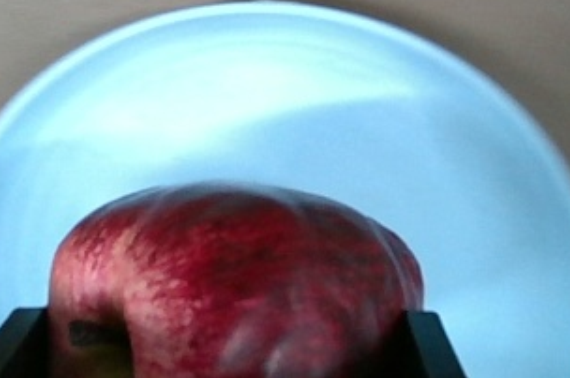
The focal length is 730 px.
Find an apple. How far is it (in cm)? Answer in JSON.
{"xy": [224, 315], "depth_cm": 12.3}
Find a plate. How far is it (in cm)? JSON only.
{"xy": [332, 103], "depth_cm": 21.2}
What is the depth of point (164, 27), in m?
0.201
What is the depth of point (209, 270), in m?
0.127
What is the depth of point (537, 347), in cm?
22.2
